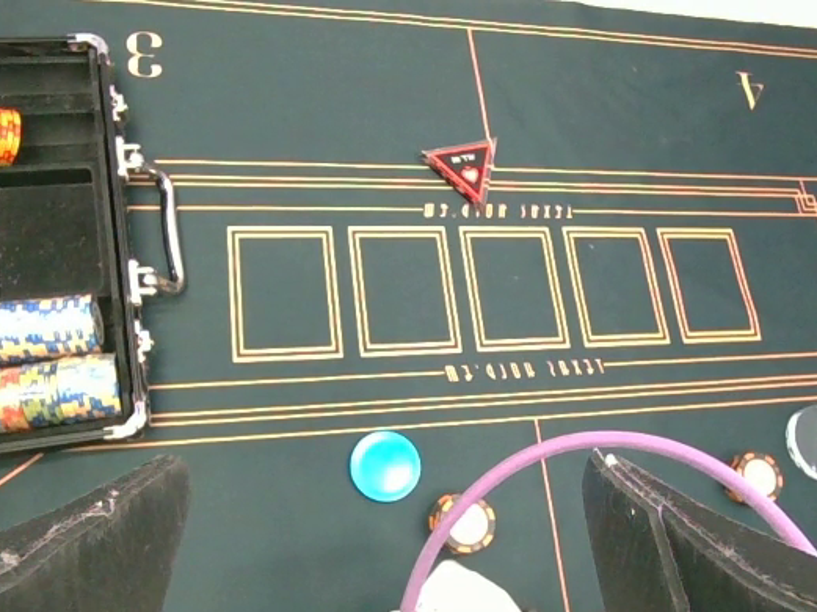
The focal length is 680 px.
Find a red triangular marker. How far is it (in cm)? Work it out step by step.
Position in the image: (463, 163)
Opposite edges: (425, 161), (489, 173)
Size in pixels = √((489 − 425)² + (173 − 161)²) = 65 px
True size ≈ 5.4 cm
Depth = focal length × true size ÷ size in pixels = 680 × 5.4 ÷ 65 = 56.5 cm
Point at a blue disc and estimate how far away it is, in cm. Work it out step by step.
Position in the image: (384, 459)
Opposite edges: (350, 466), (421, 466)
Size in pixels = 421 − 350 = 71 px
True size ≈ 5.0 cm
Depth = focal length × true size ÷ size in pixels = 680 × 5.0 ÷ 71 = 47.9 cm
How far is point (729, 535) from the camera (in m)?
0.098
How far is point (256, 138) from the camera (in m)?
0.541
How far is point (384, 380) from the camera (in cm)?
50.6
